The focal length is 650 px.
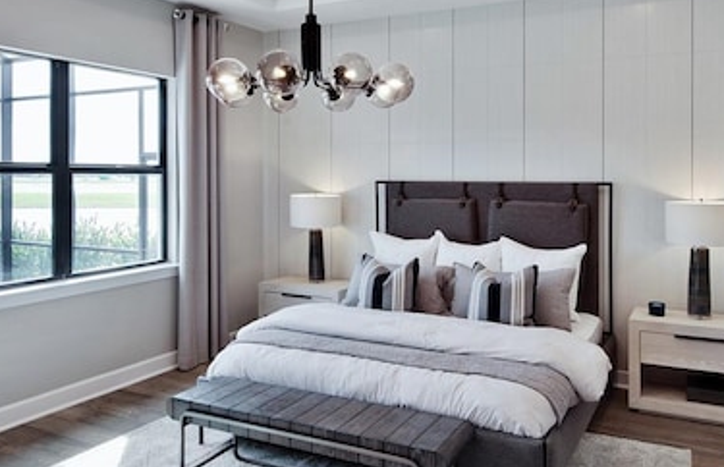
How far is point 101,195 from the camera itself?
15.5 feet

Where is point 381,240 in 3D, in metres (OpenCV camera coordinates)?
(0.15, 0.05, 4.88)

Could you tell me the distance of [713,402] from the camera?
372cm

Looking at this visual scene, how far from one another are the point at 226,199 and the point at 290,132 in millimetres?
820

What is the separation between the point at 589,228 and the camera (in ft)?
14.2

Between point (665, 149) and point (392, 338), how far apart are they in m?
2.25

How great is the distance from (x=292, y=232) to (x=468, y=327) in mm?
2636

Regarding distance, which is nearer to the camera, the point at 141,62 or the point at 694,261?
the point at 694,261

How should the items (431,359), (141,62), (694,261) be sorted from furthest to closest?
(141,62) > (694,261) > (431,359)

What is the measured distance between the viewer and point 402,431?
8.53 feet

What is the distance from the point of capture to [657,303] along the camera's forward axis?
4.01 metres

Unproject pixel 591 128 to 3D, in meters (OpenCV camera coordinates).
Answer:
(1.60, -0.73, 4.38)

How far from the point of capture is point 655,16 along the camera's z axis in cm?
413

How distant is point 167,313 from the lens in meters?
5.08

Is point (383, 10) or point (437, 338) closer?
point (437, 338)

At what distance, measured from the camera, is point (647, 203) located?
422 cm

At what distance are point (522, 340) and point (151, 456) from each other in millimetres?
2022

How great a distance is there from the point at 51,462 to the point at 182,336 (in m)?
1.66

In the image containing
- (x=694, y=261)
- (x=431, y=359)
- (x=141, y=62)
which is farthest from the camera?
(x=141, y=62)

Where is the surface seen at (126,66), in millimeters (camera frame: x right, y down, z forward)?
(-1625, -1160, 4636)

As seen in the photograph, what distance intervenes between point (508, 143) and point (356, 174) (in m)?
1.34

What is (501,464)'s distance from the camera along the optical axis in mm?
2637

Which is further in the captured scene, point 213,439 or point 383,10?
point 383,10
